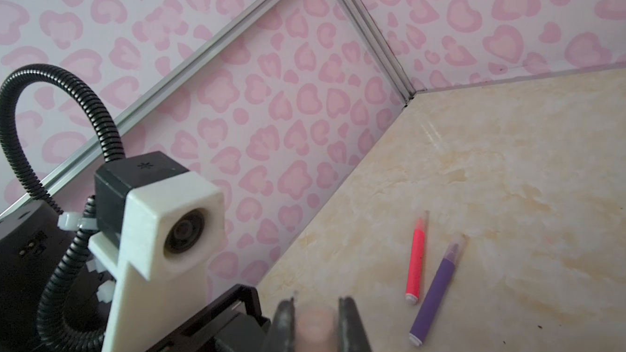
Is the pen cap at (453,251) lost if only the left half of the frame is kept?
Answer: Yes.
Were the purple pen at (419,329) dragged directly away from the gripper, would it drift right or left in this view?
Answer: Right.
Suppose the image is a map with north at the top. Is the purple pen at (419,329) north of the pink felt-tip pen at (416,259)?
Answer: No.
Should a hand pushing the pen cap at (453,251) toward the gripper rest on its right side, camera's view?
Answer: Yes.
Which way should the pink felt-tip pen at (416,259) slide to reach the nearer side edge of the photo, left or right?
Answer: Right.
